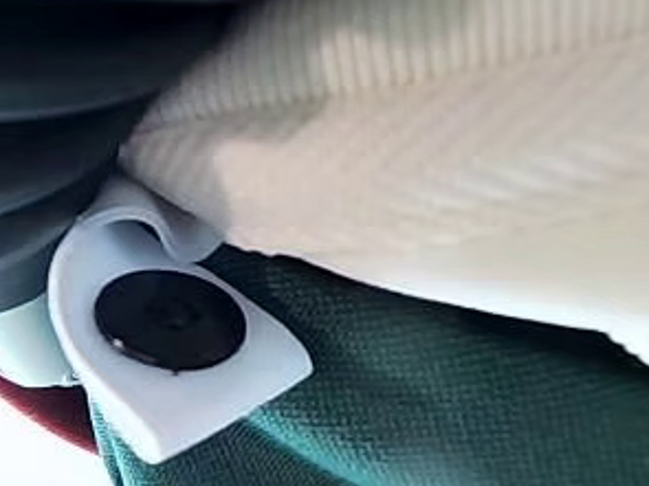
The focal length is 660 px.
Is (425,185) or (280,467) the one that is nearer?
(425,185)

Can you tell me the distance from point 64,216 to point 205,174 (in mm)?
16

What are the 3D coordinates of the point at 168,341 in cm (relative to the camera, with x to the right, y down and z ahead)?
(-1.7, 1.1, 7.2)

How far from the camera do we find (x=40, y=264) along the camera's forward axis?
76mm

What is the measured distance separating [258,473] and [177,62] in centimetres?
5.4

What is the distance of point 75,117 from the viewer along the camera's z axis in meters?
0.063

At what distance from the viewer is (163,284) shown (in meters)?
0.074

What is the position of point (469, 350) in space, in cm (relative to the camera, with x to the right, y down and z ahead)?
(1.7, 1.3, 8.0)

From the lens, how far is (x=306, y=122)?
0.066 metres

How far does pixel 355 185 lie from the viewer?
0.067 meters

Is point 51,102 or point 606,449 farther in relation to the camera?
point 606,449

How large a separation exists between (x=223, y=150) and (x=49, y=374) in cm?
4.6

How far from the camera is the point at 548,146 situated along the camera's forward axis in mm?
61

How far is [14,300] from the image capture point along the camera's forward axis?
80 millimetres

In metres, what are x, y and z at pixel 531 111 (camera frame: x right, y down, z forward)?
(0.019, -0.012, 0.061)

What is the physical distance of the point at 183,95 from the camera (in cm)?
6.6

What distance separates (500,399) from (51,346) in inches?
2.29

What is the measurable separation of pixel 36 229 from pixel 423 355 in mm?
46

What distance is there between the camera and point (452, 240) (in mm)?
68

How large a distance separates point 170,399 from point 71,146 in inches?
1.09
